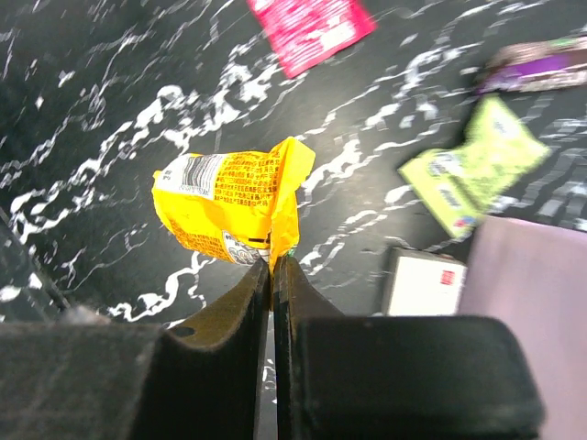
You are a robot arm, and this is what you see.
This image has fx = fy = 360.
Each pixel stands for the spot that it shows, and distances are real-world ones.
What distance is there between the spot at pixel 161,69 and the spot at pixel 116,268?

Approx. 19.4 cm.

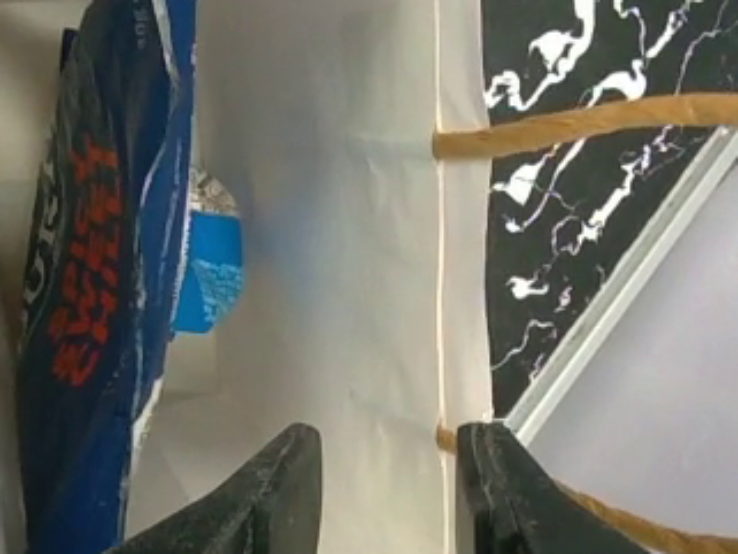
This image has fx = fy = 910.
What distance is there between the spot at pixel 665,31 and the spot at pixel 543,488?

Approx. 38.0 cm.

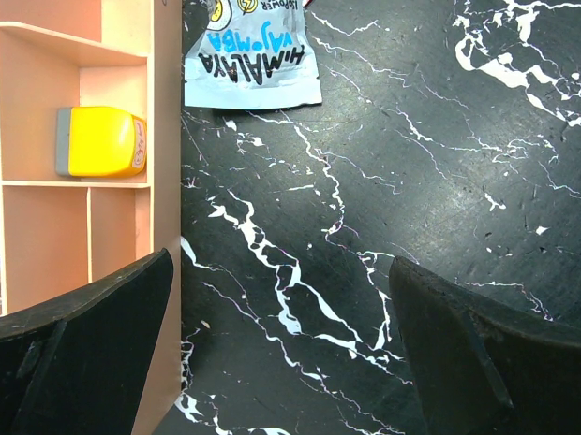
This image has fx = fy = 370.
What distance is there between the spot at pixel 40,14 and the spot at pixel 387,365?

Approx. 31.2 cm.

